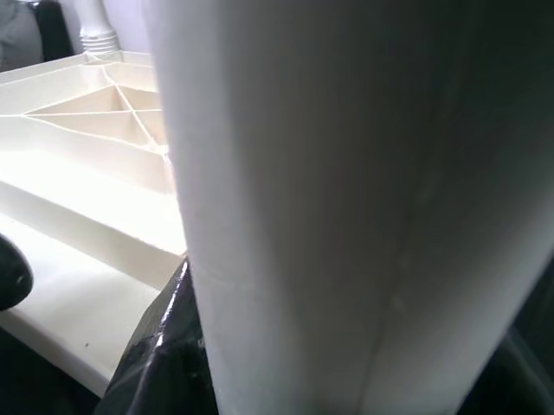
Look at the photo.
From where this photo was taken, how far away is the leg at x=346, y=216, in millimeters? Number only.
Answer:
50
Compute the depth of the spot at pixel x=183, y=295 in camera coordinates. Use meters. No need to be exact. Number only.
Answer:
0.06
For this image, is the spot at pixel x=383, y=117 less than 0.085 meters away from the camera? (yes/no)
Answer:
Yes
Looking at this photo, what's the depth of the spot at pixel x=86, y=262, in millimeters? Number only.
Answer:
224
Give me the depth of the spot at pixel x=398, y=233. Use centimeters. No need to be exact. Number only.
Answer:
5
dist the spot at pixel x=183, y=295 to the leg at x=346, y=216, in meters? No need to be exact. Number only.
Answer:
0.03
